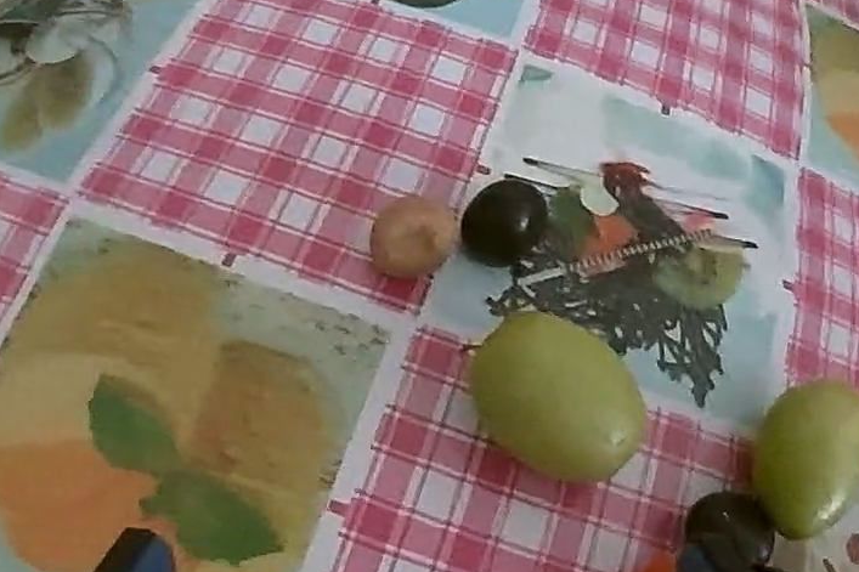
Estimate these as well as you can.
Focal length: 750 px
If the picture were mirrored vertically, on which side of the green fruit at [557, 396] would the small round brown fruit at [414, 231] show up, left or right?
Left

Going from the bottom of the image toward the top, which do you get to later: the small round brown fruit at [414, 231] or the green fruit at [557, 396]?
The small round brown fruit

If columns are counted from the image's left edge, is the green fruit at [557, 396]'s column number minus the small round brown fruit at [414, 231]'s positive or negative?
Positive

